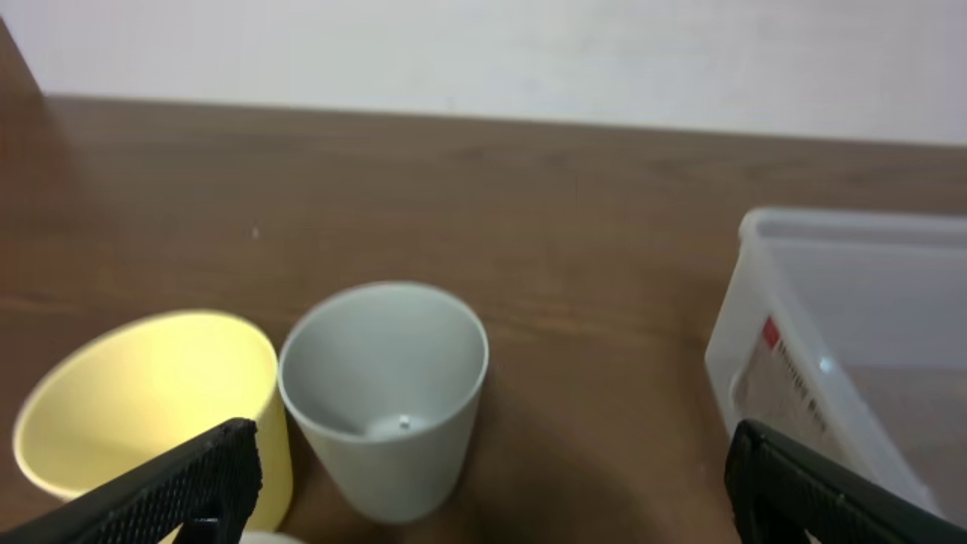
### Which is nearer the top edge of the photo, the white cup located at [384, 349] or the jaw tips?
the white cup located at [384, 349]

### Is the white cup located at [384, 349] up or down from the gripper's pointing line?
down

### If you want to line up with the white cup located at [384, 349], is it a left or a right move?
left

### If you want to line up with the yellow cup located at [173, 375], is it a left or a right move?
left

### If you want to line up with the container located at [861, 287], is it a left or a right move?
right

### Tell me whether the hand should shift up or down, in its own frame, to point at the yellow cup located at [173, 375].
down

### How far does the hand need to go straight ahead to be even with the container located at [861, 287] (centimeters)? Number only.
17.0

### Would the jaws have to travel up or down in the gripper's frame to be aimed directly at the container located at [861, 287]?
down

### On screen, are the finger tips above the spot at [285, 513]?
yes

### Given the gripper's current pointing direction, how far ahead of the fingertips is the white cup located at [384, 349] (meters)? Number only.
0.124

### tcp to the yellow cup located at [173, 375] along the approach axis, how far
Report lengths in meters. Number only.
0.093

